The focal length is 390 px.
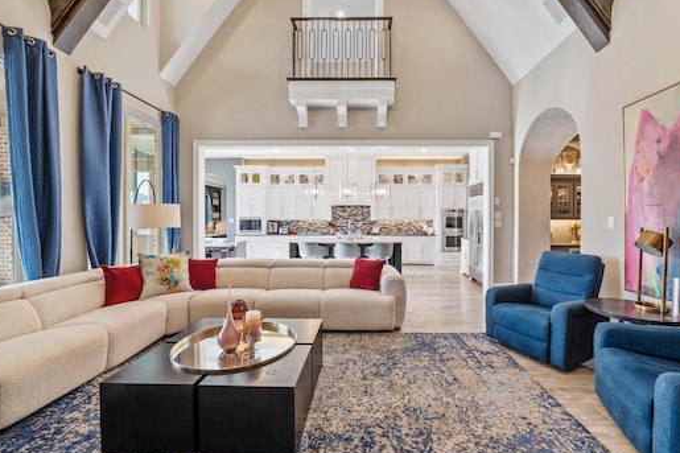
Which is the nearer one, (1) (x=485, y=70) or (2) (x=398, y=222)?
(1) (x=485, y=70)

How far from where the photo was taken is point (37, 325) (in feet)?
9.89

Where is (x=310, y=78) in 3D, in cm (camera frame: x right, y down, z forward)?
(-40, -209, 558)

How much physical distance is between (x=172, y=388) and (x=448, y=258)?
850 centimetres

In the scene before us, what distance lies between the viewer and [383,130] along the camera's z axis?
593 centimetres

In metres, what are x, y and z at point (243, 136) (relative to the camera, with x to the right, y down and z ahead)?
(-1.44, -1.35, 6.01)

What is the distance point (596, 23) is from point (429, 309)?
3622mm

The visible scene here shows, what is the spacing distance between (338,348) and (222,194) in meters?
7.76

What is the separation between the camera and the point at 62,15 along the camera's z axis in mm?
3661

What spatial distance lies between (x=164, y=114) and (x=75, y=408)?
416 cm

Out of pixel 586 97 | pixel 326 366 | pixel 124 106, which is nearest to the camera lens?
pixel 326 366

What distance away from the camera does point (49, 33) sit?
3.66 m

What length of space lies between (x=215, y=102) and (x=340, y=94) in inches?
74.7

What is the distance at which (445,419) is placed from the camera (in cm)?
236

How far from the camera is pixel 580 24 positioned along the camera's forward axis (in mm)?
3614

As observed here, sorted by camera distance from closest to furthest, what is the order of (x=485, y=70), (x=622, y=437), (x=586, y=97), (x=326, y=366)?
(x=622, y=437)
(x=326, y=366)
(x=586, y=97)
(x=485, y=70)

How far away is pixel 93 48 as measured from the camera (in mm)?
4201

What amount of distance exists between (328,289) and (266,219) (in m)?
5.98

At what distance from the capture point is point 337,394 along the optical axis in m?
2.71

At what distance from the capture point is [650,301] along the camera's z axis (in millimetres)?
2941

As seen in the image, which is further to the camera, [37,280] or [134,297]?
[134,297]

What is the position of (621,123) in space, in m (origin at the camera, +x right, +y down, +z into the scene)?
(2.48, -0.91, 3.33)

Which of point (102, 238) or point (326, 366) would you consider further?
point (102, 238)
